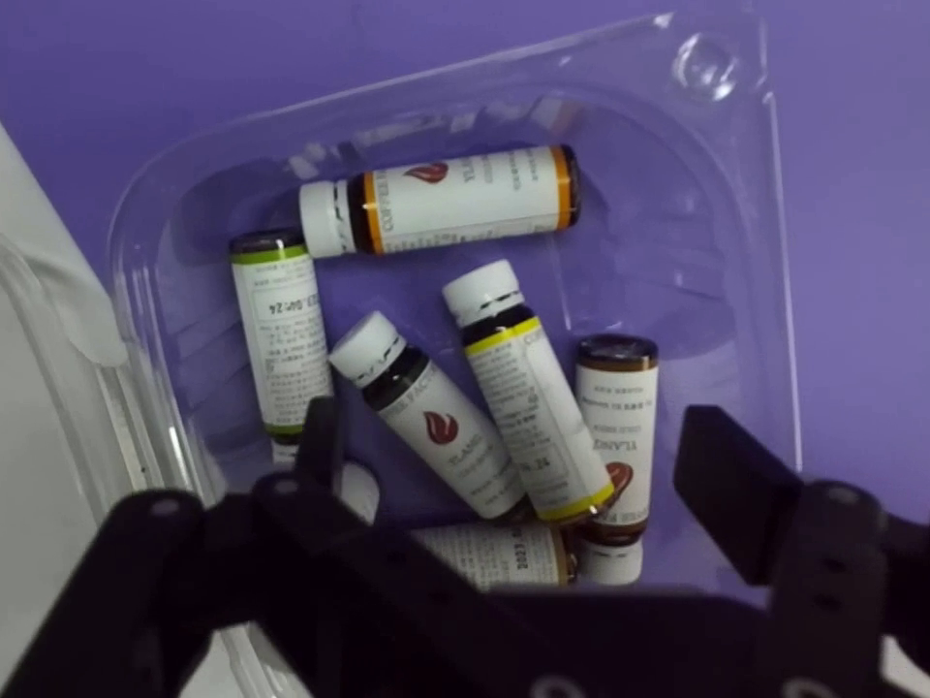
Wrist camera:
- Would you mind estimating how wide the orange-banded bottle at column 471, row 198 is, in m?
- Approx. 0.023 m
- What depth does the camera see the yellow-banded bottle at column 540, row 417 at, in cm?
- Approx. 20.9 cm
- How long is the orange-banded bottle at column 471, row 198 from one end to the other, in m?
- Approx. 0.077 m
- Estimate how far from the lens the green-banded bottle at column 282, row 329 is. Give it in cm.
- Approx. 21.0 cm
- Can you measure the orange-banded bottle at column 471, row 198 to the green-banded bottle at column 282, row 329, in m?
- Approx. 0.066 m
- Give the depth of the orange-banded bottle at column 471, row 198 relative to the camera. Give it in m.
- Approx. 0.193 m
